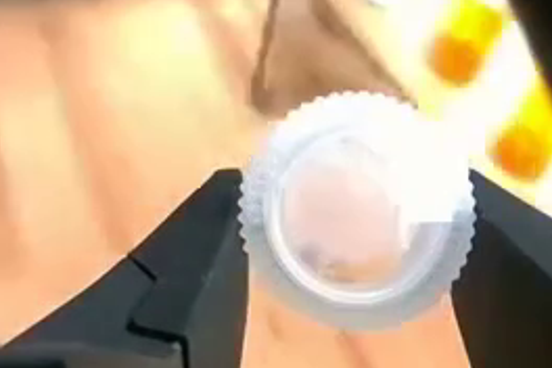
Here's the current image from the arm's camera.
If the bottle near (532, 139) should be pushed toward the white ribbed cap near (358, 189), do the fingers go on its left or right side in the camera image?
right
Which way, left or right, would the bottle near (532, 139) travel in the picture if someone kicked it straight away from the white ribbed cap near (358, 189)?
right
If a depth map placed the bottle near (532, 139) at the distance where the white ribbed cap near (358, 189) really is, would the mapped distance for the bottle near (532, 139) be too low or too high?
too low
